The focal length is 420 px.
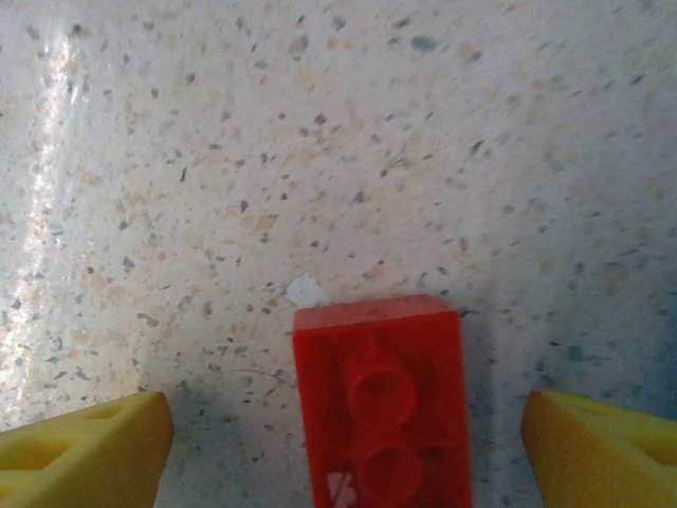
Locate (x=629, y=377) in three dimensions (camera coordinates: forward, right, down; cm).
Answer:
(10.7, 7.6, 3.1)

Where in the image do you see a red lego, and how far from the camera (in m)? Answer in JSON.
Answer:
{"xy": [383, 406], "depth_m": 0.080}

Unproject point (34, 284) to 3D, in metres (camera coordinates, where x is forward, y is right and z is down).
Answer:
(0.093, -0.070, 0.006)

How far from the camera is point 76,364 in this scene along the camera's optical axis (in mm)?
96

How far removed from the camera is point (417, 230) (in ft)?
0.325

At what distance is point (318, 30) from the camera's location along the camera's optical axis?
9.2 cm

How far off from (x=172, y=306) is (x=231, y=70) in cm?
5.5

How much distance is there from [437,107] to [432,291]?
0.044 metres

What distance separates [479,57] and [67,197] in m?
0.100

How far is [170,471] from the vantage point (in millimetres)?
100

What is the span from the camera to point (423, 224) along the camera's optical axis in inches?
3.90

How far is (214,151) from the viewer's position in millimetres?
93

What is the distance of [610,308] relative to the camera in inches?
4.13

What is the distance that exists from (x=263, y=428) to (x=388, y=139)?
7.6cm

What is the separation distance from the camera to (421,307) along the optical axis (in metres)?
0.084
